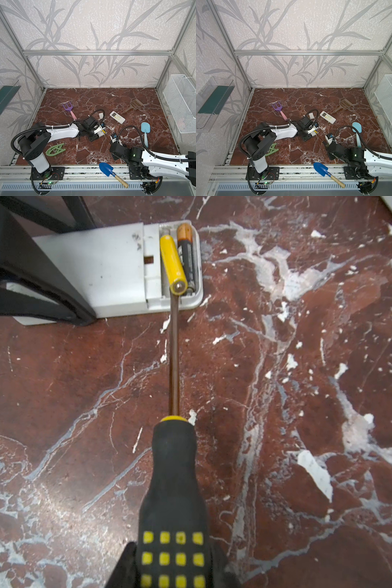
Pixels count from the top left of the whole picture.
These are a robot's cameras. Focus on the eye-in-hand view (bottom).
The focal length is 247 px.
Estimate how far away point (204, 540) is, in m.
0.073
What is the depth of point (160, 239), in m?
0.156
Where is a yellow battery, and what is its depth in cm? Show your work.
Position in the image: (172, 263)
Edge pixels: (165, 235), (181, 295)
Apparent span = √((181 - 165)² + (295 - 235)²) = 62 px
Real span ≈ 3.9 cm
Distance = focal length · real span / apparent span = 247 · 3.9 / 62 = 15.5 cm
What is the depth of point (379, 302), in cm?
15.1
